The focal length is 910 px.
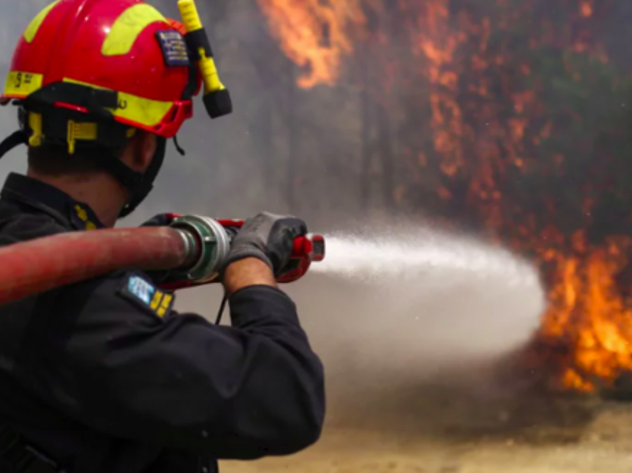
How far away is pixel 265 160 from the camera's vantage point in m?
6.97

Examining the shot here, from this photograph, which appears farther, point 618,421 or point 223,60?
point 223,60

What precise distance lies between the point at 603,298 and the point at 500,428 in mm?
1138

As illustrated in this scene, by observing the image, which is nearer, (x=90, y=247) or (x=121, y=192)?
(x=90, y=247)

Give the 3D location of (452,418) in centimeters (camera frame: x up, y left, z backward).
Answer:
(-118, -88, -596)

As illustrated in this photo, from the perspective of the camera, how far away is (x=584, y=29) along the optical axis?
6.25 meters

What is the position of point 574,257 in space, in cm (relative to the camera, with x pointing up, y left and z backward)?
(-14, -173, -620)

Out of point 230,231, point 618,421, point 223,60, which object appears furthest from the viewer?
point 223,60

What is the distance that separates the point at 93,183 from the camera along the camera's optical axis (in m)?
2.04

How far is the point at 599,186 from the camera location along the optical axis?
20.4 ft

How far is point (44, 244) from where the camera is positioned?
4.89 ft

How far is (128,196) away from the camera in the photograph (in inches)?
83.4

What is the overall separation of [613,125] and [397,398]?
2337 millimetres

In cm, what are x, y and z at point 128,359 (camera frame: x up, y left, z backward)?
(-23, 35, -166)

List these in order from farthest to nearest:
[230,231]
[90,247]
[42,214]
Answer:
[230,231], [42,214], [90,247]

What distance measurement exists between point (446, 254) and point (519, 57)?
57.0 inches

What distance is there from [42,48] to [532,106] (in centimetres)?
478

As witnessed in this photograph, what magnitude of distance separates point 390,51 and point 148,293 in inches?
200

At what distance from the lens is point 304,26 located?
6.70 m

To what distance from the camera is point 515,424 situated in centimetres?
586

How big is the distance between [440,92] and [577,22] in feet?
3.32

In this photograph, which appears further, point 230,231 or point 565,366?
point 565,366

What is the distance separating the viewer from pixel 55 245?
1.51 meters
